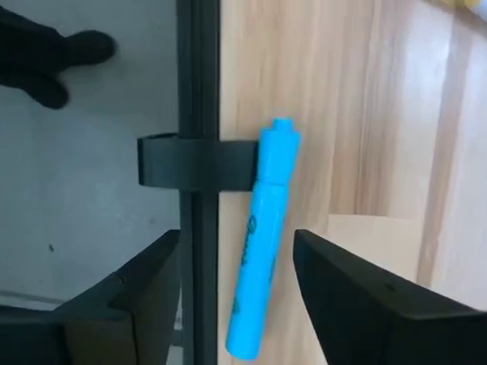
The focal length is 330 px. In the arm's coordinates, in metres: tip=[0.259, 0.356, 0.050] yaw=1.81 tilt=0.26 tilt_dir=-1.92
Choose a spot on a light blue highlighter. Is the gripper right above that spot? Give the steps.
Light blue highlighter: at (262, 239)
Where the gripper would land: (249, 205)
Offset right in the image ≈ 0.007 m
Offset up in the image ≈ -0.015 m
Image right, in the arm's axes = (cos(yaw), sin(yaw)) = (cos(1.81), sin(1.81)) = (-0.237, 0.972)
Image up, in the arm's axes = (-sin(yaw), cos(yaw)) = (-0.972, -0.237)
Move = offset right * image right + offset up * image up = 0.007 * (-0.237, 0.972) + (-0.015) * (-0.972, -0.237) = (0.013, 0.010) m
Goal = tip + move = (0.259, 0.356) + (0.013, 0.010) = (0.272, 0.366) m
Length of the move = sqrt(0.013^2 + 0.010^2) = 0.016 m
Lined up (within 0.02 m)? 0.016 < 0.02, so yes
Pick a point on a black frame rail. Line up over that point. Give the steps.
Black frame rail: at (197, 101)
Where the gripper would land: (249, 205)
Offset right in the image ≈ -0.027 m
Offset up in the image ≈ 0.047 m
Image right, in the arm's axes = (cos(yaw), sin(yaw)) = (cos(1.81), sin(1.81)) = (-0.237, 0.972)
Image up, in the arm's axes = (-sin(yaw), cos(yaw)) = (-0.972, -0.237)
Move = offset right * image right + offset up * image up = -0.027 * (-0.237, 0.972) + 0.047 * (-0.972, -0.237) = (-0.039, -0.037) m
Goal = tip + move = (0.259, 0.356) + (-0.039, -0.037) = (0.220, 0.319) m
Length of the move = sqrt((-0.039)^2 + (-0.037)^2) = 0.054 m
Lined up before moving (within 0.02 m)? 0.054 >= 0.02, so no
